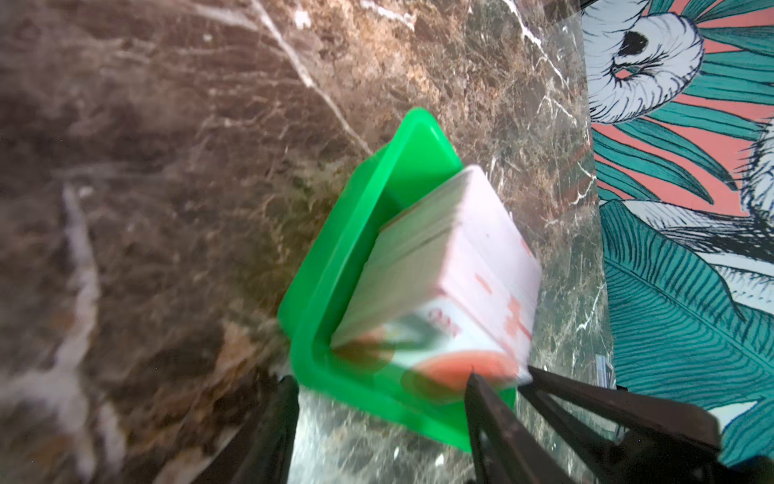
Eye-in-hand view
The alignment correction needed for the green tray at (417,162) in the gripper's own frame is 2 centimetres right and 6 centimetres up.
Projected onto the approach axis, the distance from the fingertips to the green tray at (417,162) comes to 5 centimetres.
